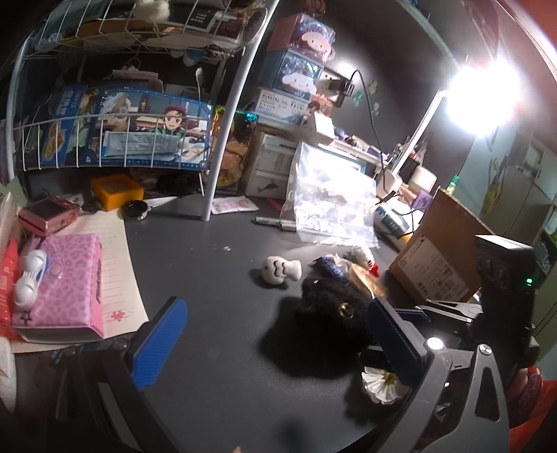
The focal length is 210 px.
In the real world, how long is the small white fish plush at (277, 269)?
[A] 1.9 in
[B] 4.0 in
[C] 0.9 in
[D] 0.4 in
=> A
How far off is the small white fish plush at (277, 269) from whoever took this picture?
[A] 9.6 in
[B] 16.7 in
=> A
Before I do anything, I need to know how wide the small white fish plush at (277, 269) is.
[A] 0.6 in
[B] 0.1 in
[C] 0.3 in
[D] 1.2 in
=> D
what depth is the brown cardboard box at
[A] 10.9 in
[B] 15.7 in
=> A
